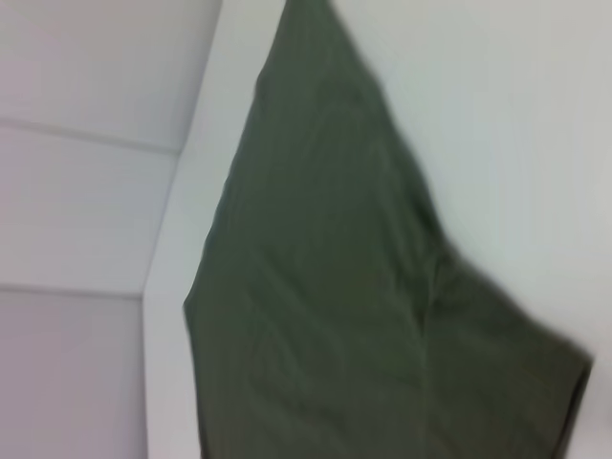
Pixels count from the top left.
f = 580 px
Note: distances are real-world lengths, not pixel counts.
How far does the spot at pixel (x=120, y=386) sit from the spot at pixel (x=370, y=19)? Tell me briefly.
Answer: They're about 38.4 inches apart.
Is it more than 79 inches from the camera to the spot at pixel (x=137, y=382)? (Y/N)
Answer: N
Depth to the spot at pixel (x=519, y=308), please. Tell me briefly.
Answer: Its depth is about 10.5 inches.
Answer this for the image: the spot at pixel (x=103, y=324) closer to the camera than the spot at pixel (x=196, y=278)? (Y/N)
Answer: N
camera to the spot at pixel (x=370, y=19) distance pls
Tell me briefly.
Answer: 17.3 inches.
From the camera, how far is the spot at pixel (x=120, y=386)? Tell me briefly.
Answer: The spot at pixel (x=120, y=386) sits about 46.4 inches away.
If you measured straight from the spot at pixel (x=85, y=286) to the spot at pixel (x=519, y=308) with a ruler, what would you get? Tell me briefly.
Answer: roughly 45.8 inches
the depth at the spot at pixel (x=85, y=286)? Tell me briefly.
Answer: About 49.9 inches from the camera.
